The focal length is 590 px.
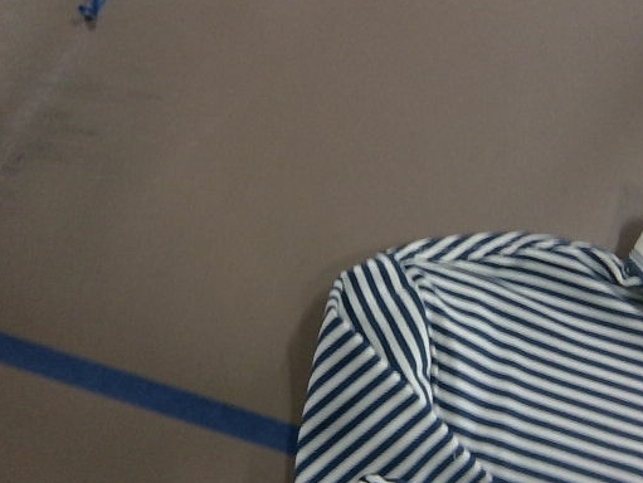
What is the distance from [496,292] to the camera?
24.8cm

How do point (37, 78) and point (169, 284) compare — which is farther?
point (37, 78)

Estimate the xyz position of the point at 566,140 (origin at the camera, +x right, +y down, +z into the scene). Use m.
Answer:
(0.124, -0.051, 0.292)

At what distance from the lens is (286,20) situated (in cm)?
29.9

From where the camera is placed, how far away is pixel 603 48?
0.323 meters

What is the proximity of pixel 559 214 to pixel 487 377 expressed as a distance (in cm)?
9.1

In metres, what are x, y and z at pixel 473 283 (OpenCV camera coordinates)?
(0.065, 0.018, 0.248)

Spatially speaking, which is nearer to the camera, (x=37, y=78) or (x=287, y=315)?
(x=287, y=315)

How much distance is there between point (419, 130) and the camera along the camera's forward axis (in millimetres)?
282

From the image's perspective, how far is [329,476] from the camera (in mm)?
205

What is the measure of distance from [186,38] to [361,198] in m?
0.117

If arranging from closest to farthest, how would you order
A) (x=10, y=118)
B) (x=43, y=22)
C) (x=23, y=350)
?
(x=23, y=350) → (x=10, y=118) → (x=43, y=22)

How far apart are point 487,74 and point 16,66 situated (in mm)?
227

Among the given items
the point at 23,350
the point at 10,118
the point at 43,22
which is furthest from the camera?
the point at 43,22

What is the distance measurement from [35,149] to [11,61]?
4.9cm

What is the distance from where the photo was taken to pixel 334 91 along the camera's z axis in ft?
0.934

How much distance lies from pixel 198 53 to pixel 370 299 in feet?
0.483

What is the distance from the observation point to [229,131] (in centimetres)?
26.7

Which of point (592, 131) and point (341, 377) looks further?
point (592, 131)

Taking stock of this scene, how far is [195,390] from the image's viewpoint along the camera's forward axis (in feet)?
0.713

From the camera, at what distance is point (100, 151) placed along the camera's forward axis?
0.254 m

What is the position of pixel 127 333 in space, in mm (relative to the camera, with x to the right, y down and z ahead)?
(-73, 35, 223)

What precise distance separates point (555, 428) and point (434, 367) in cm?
5.2
